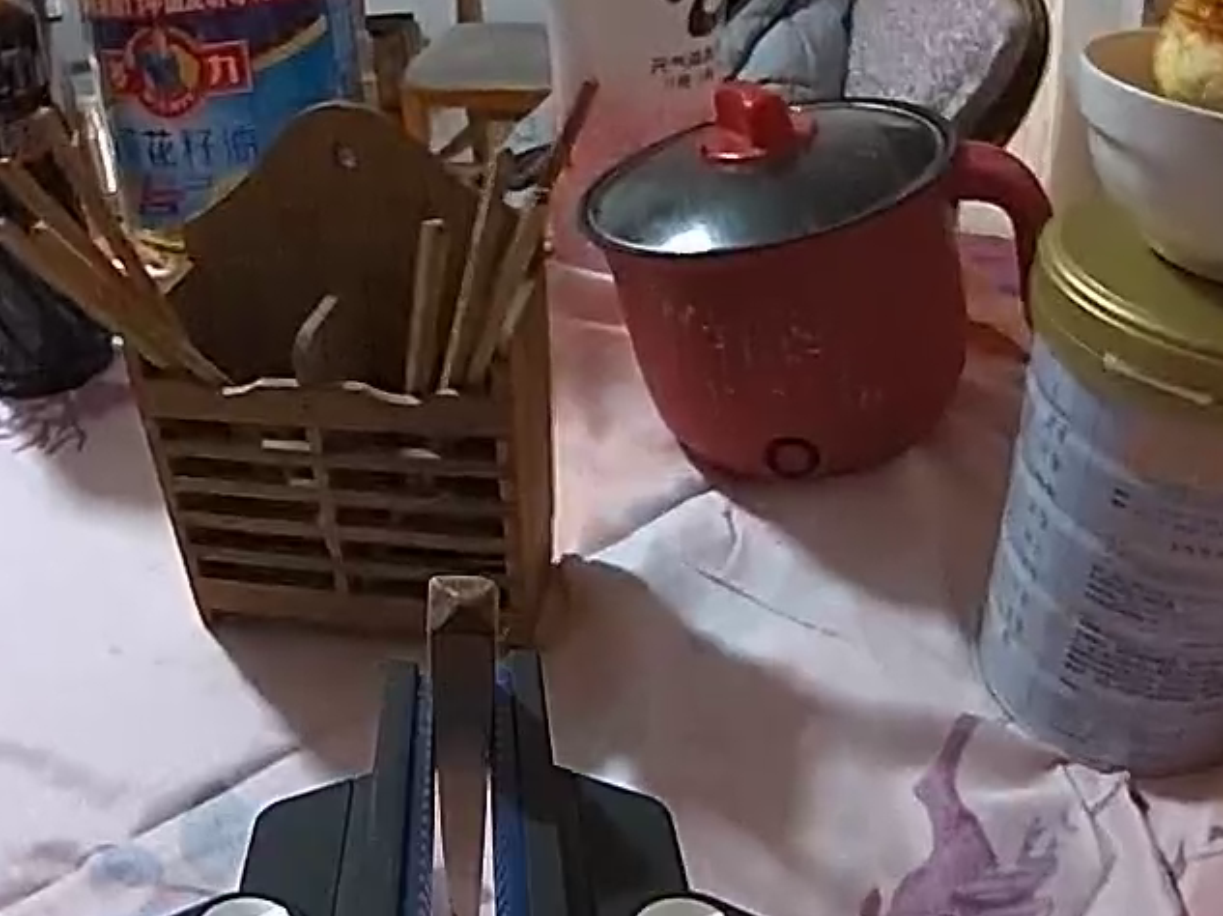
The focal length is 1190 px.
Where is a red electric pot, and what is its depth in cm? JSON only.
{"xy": [785, 281], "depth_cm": 45.5}
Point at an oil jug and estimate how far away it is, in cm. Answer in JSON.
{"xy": [215, 10], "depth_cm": 61.8}
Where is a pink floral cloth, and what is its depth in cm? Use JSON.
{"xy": [2, 744], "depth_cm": 43.3}
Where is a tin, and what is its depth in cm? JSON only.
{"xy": [1171, 493], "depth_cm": 31.5}
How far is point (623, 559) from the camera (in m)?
0.501
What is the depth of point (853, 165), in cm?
47.5
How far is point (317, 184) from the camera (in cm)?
43.9
